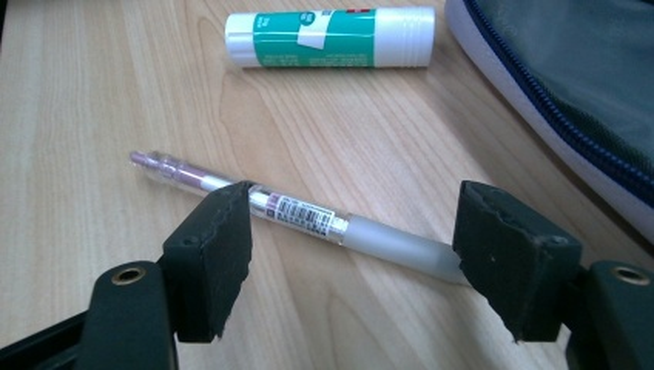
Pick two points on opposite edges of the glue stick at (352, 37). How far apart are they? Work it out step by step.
Actual size ≈ 9.4 cm
Edges: (225, 37), (432, 37)
Size in pixels = 432 − 225 = 207 px
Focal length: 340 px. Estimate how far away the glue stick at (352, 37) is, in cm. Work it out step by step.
Depth = focal length × actual size / size in pixels = 340 × 9.4 / 207 = 15.4 cm
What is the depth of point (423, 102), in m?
0.15
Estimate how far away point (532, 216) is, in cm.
7.3
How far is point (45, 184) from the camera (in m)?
0.15
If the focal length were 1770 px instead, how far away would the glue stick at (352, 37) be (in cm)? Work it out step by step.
Depth = focal length × actual size / size in pixels = 1770 × 9.4 / 207 = 80.4 cm
